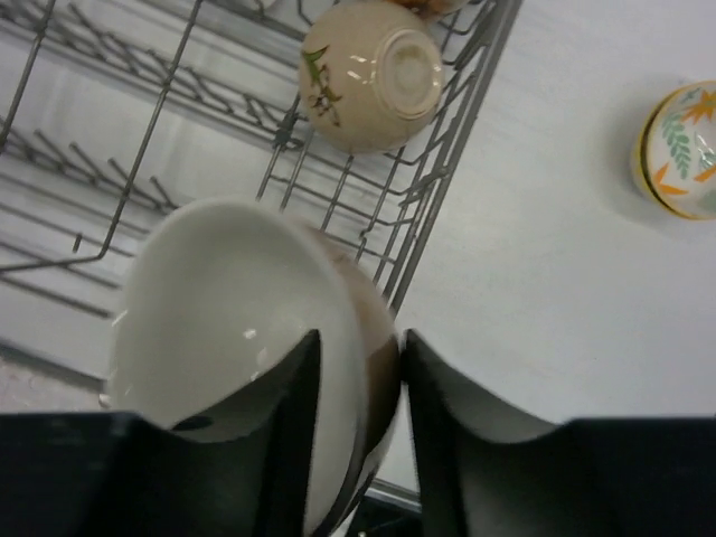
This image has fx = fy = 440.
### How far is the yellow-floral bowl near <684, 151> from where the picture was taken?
0.428 metres.

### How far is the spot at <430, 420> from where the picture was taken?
0.075 metres.

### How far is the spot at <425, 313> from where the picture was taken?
0.448 metres.

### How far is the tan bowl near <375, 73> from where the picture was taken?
0.291 metres.

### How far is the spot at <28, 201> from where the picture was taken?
0.400 metres.

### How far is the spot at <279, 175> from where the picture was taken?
0.408 metres.

